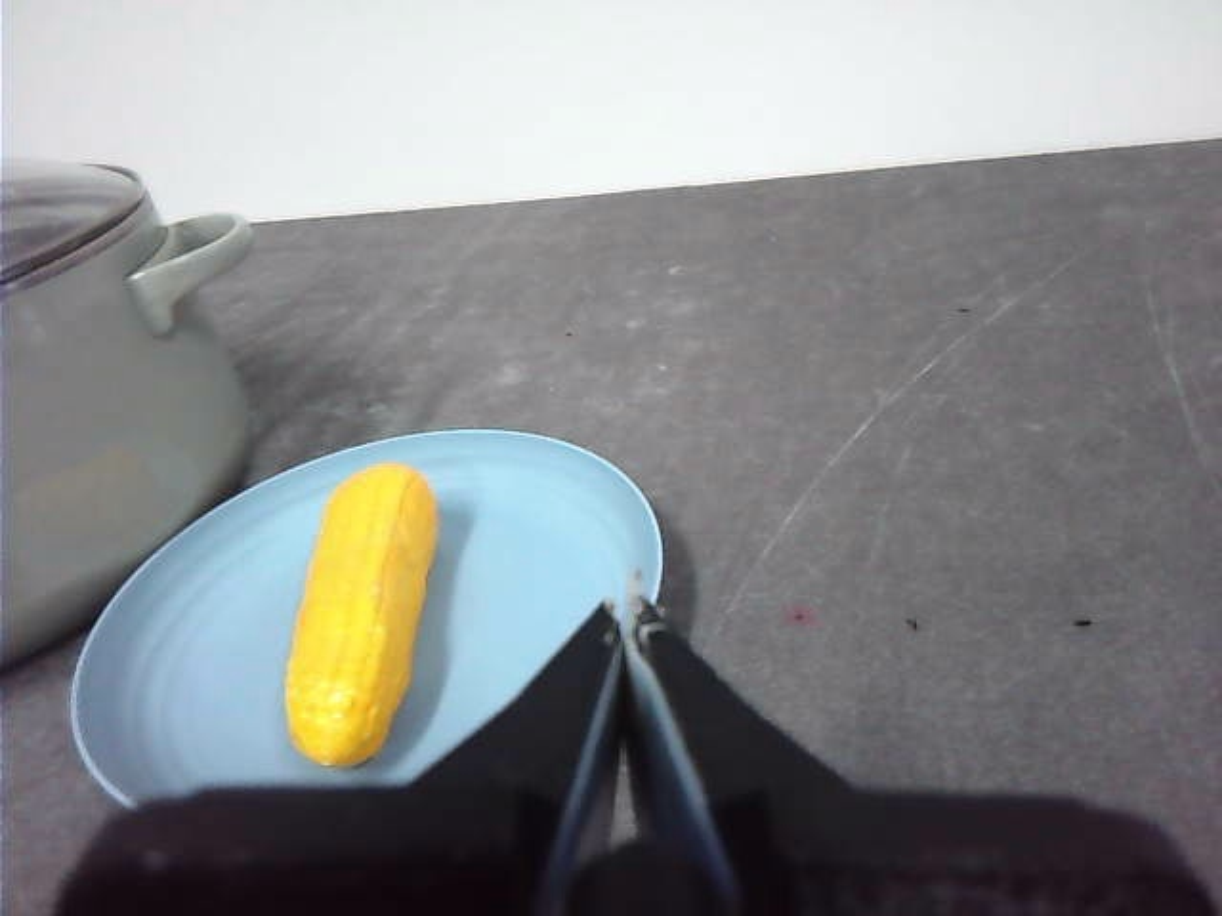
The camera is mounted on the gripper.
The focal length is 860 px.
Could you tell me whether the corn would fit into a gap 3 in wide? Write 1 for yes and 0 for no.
1

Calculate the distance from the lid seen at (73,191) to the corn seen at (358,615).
11 in.

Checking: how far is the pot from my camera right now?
13 in.

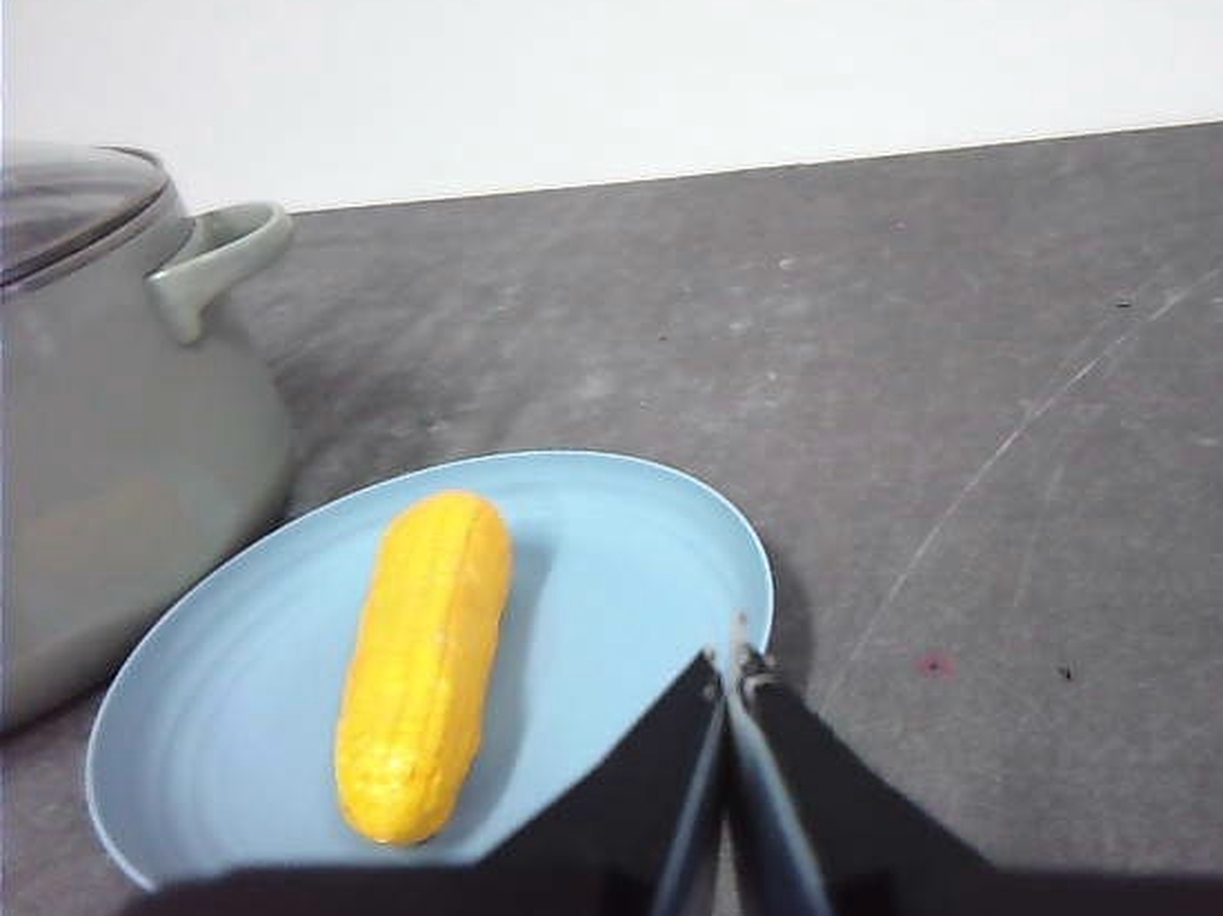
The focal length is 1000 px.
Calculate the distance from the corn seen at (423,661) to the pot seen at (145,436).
5 in.

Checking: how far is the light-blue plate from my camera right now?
14 in.

